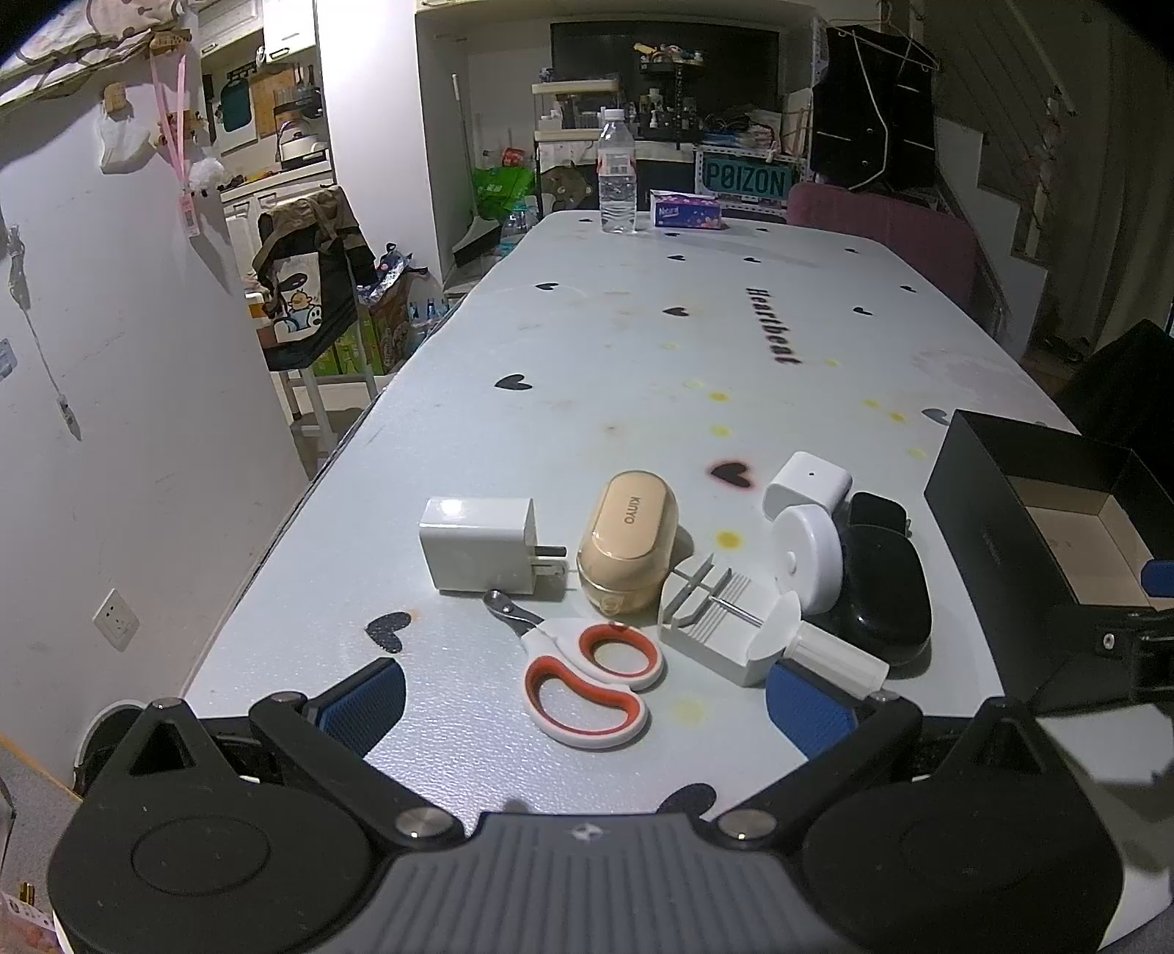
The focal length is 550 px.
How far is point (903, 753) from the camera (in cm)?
7.8
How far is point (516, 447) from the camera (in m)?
0.367
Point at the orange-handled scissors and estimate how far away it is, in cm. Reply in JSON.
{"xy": [560, 647], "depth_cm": 23.9}
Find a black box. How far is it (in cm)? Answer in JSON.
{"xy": [1049, 521], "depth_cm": 29.8}
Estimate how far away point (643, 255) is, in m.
0.722
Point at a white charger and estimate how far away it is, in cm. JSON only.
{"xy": [478, 544], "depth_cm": 24.7}
